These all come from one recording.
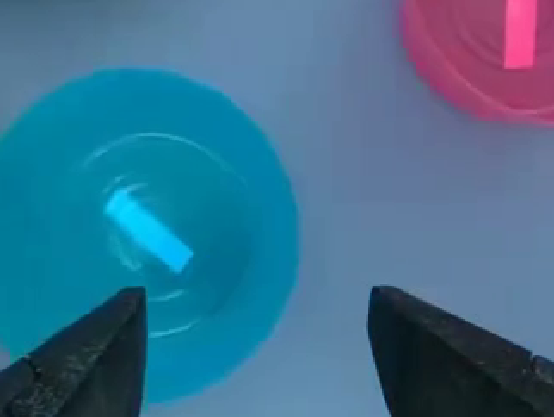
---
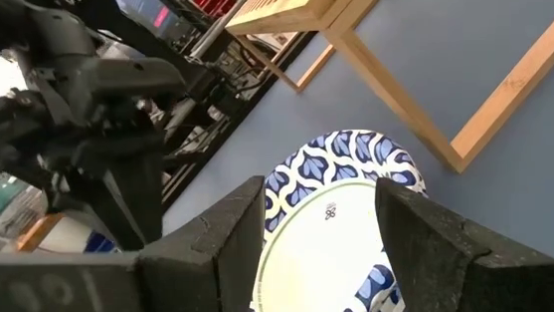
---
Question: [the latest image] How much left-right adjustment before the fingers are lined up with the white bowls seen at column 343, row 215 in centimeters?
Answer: Right by 3.3 centimetres.

